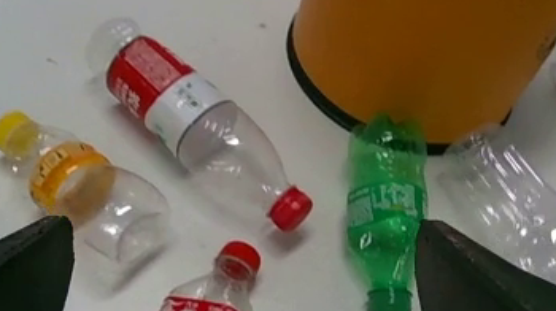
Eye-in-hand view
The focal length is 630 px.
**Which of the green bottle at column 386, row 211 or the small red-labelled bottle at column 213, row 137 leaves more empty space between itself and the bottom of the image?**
The small red-labelled bottle.

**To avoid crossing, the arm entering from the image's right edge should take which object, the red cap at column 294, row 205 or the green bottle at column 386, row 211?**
The green bottle.

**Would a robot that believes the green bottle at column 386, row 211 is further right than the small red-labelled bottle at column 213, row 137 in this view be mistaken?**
No.

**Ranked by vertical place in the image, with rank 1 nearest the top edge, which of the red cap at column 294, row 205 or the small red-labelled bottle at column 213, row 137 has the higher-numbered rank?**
The red cap.

